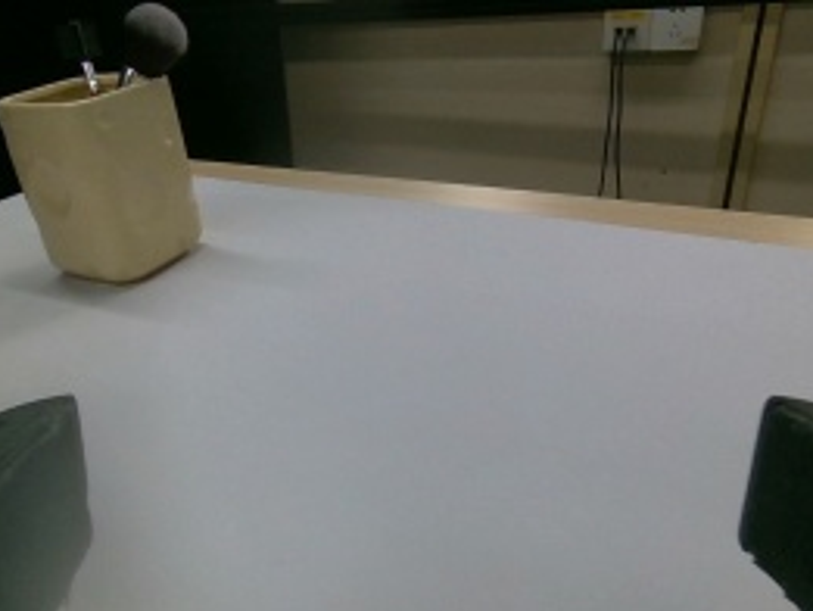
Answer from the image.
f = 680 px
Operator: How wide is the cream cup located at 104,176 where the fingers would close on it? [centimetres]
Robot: roughly 9.8 centimetres
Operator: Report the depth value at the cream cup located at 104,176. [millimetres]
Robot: roughly 378 millimetres
